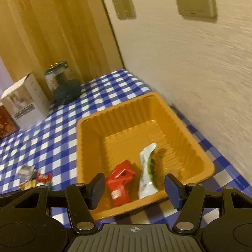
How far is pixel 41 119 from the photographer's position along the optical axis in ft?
2.145

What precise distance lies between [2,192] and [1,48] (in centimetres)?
59.8

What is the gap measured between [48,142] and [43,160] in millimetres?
83

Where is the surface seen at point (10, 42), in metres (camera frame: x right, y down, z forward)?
(-0.513, -0.377, 0.556)

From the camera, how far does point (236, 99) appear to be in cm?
21.4

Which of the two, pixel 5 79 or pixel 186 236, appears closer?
pixel 186 236

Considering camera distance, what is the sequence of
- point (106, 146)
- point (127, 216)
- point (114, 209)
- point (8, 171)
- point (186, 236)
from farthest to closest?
1. point (8, 171)
2. point (106, 146)
3. point (127, 216)
4. point (114, 209)
5. point (186, 236)

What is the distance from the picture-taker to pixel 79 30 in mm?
648

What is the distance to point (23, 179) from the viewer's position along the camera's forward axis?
1.427 ft

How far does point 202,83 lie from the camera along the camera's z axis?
11.22 inches

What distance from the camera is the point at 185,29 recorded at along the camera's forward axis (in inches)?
9.88

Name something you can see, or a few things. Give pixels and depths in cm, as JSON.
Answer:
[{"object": "ribbed orange plastic tray", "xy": [178, 124], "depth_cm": 31.3}]

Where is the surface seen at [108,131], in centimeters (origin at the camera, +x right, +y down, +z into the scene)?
(-4.5, 1.4, 44.7)

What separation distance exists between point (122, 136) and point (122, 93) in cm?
23.0

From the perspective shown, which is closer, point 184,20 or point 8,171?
point 184,20

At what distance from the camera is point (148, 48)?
0.450m

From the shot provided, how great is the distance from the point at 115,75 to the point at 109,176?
1.794ft

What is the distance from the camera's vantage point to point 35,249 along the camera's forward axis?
38 millimetres
